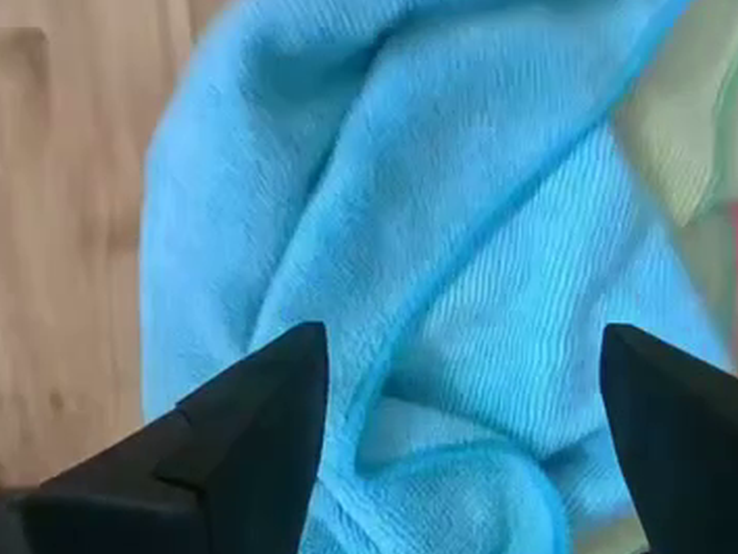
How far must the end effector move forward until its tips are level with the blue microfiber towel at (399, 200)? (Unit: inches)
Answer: 2.7 in
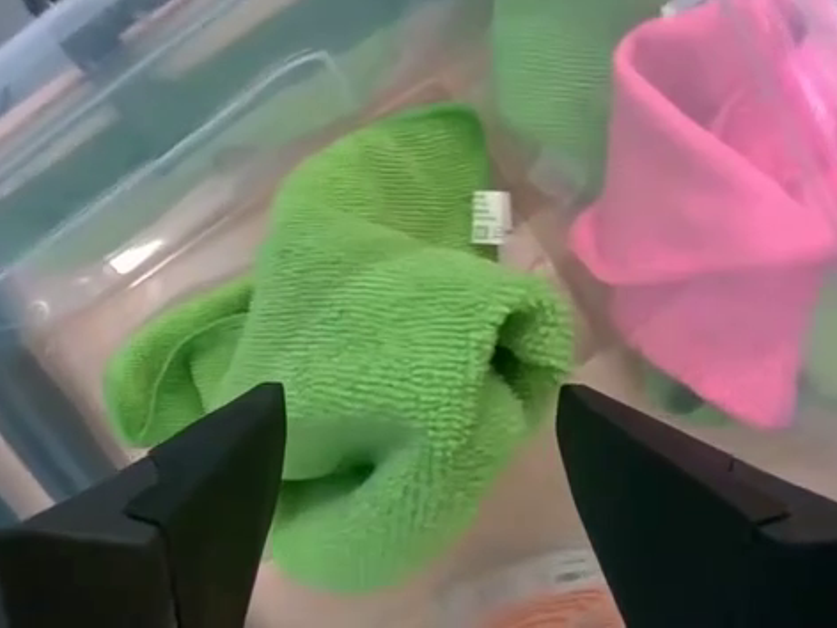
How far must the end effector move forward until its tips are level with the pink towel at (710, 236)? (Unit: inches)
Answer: 3.3 in
